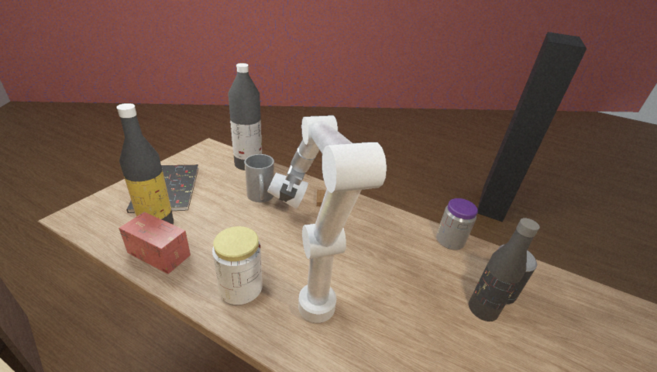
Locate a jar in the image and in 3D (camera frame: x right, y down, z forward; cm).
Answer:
(238, 264), at (-15.9, 13.8, 59.3)

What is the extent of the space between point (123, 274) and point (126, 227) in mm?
97

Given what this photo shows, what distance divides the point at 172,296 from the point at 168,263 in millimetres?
69

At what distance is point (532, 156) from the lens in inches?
73.20

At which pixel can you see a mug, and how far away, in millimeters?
[259, 177], 870 millimeters

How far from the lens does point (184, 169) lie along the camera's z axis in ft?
3.322

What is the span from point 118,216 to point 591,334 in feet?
3.540

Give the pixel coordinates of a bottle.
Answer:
(245, 117)

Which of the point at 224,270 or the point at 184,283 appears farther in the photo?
the point at 184,283

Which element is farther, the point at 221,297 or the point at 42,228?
the point at 42,228

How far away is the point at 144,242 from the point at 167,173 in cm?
35.6

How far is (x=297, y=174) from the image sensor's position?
0.764m

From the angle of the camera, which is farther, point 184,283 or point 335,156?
point 184,283

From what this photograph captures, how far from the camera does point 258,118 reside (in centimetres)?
98.7

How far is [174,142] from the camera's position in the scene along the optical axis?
2.617m

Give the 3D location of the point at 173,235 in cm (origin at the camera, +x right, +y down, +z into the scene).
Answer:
(-32.0, 10.1, 69.7)

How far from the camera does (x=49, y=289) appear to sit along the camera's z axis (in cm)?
146.8

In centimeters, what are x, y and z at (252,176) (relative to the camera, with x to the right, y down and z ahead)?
(-20.0, -2.5, 88.4)

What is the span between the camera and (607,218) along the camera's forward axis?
2249 millimetres

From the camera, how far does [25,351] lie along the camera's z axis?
1078 millimetres
